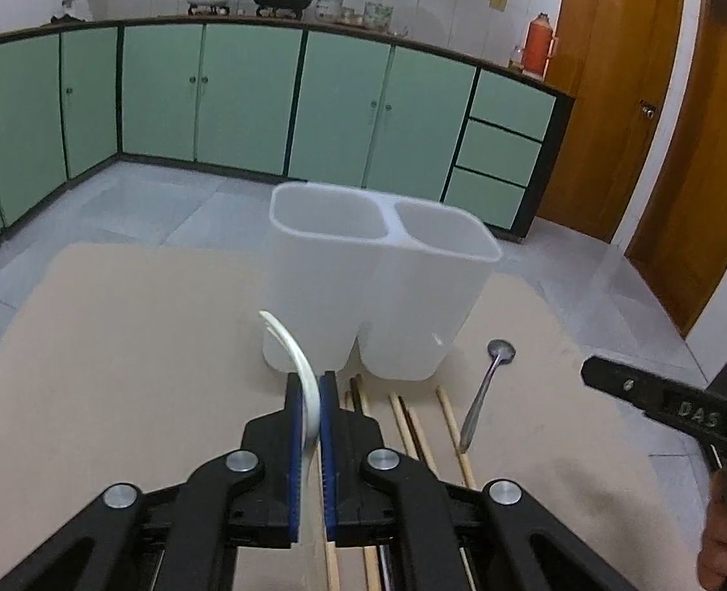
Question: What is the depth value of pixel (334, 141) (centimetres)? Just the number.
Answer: 164.3

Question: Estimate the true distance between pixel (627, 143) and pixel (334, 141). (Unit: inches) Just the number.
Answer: 74.3

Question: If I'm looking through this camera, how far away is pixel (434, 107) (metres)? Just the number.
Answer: 1.514

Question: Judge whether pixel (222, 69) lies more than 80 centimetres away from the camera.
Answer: yes

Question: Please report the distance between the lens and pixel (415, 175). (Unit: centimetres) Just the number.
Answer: 170.4

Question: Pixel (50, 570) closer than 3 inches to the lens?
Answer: yes

